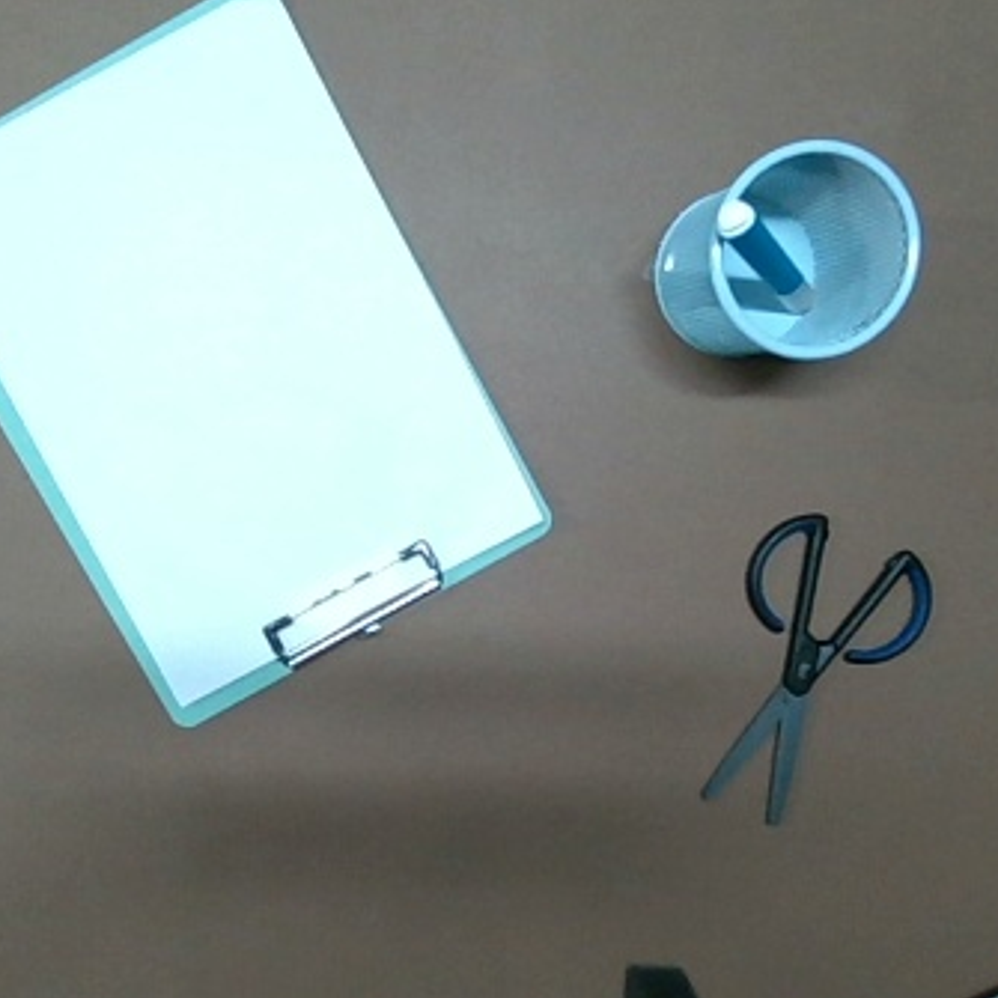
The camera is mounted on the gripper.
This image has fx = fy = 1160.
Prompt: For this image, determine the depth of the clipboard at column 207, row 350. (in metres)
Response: 0.575 metres.

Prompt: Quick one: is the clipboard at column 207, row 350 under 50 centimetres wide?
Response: yes

